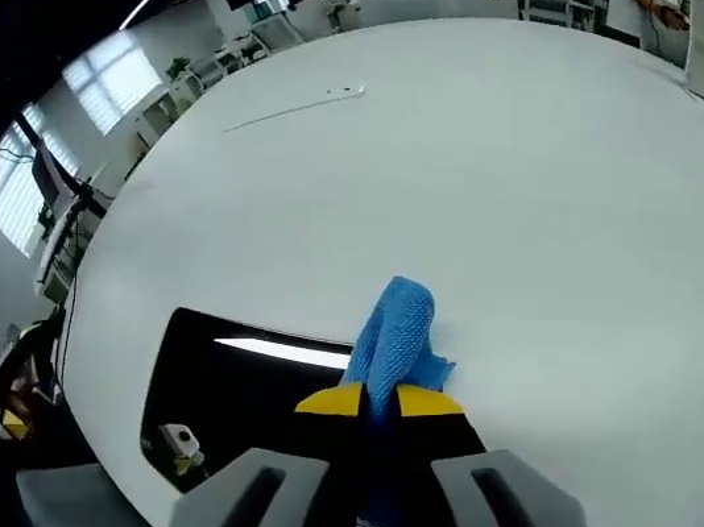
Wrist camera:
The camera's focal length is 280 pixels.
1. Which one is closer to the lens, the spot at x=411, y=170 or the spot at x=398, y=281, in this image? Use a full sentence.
Measured from the camera, the closer of the spot at x=411, y=170 and the spot at x=398, y=281 is the spot at x=398, y=281.
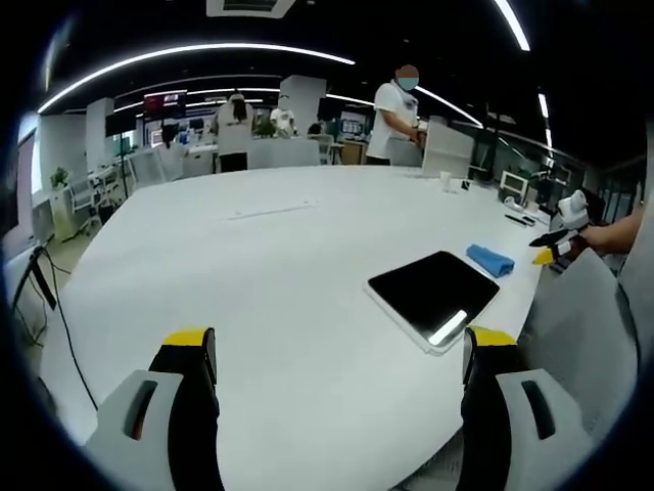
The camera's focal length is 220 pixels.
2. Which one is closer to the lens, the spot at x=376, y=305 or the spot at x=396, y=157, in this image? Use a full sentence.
Measured from the camera, the closer of the spot at x=376, y=305 and the spot at x=396, y=157 is the spot at x=376, y=305.
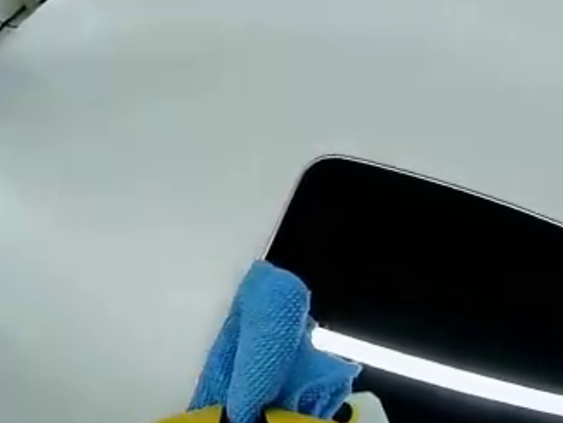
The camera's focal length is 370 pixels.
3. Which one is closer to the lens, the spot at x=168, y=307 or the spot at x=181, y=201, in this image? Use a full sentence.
Measured from the camera, the closer of the spot at x=168, y=307 and the spot at x=181, y=201 is the spot at x=168, y=307.
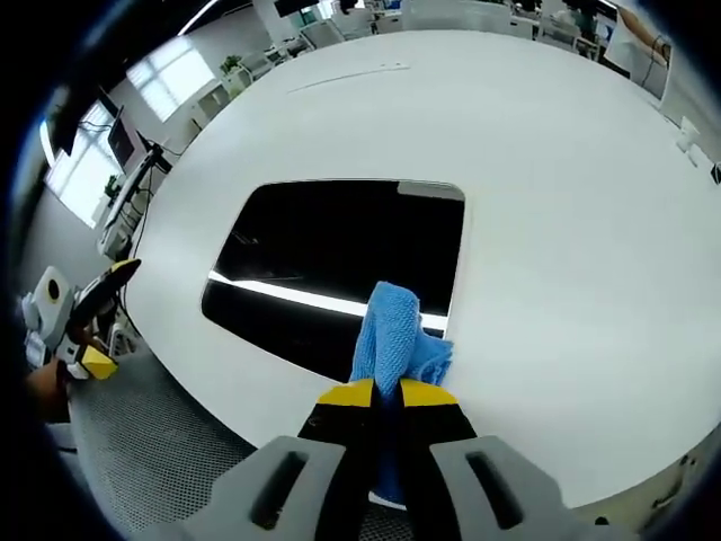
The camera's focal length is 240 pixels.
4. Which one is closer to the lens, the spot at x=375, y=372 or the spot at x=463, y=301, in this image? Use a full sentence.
Measured from the camera, the closer of the spot at x=375, y=372 and the spot at x=463, y=301 is the spot at x=375, y=372.
